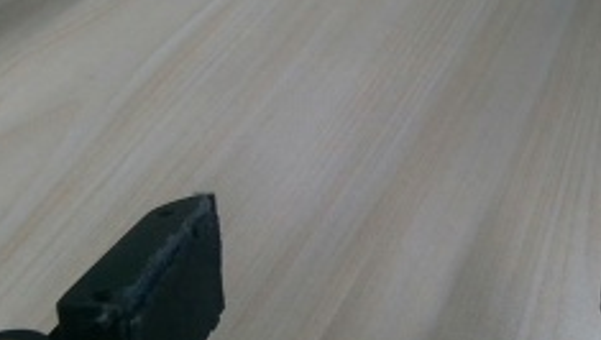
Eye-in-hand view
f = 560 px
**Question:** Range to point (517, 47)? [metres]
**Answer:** 0.200 metres

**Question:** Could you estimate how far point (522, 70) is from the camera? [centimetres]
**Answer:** 19.4 centimetres

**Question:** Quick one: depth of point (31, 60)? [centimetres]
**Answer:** 19.9 centimetres

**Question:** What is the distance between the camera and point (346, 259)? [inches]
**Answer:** 6.0 inches

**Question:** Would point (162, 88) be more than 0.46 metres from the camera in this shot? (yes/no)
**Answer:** no

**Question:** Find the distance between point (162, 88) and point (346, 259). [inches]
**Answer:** 3.4 inches

